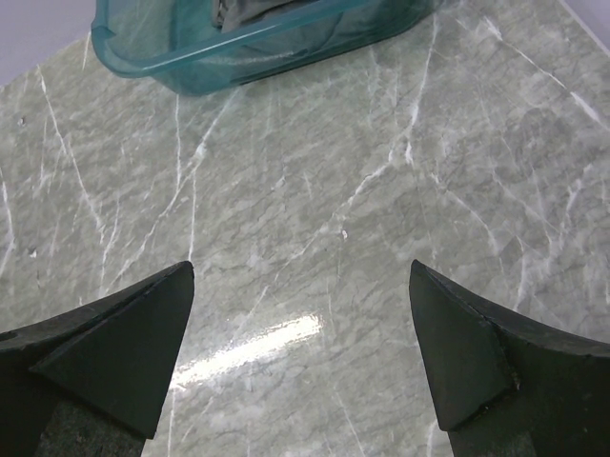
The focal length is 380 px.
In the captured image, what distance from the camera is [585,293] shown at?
0.870ft

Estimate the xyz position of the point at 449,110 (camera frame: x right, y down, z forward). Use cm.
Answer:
(12.2, -10.4, 33.3)

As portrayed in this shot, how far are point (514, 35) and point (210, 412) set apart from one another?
16.88 inches

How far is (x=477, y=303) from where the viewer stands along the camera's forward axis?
0.10 metres

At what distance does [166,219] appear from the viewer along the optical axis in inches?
15.24

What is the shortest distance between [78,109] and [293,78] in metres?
0.29

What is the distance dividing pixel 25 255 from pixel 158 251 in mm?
185

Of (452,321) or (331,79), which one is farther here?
(331,79)

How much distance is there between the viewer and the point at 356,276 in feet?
1.03

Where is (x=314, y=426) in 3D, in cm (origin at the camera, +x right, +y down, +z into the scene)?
(0.1, 15.7, 29.2)

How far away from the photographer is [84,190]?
0.43 metres

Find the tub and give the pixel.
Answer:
(191,71)

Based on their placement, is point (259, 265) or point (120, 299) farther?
point (259, 265)

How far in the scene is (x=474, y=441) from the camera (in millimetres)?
90

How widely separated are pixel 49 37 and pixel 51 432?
610mm

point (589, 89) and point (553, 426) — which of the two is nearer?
point (553, 426)

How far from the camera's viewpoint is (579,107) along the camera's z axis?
11.89 inches

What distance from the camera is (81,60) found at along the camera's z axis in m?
0.50
